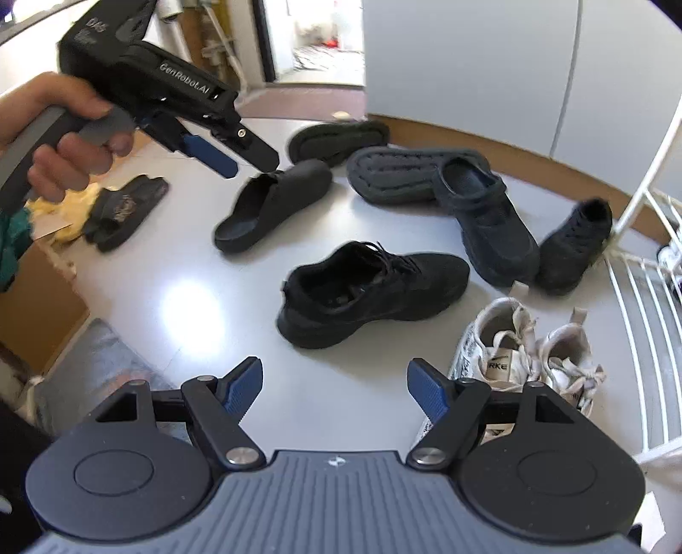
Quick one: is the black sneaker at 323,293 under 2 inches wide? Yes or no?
No
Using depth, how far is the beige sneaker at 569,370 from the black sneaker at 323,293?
12.8 inches
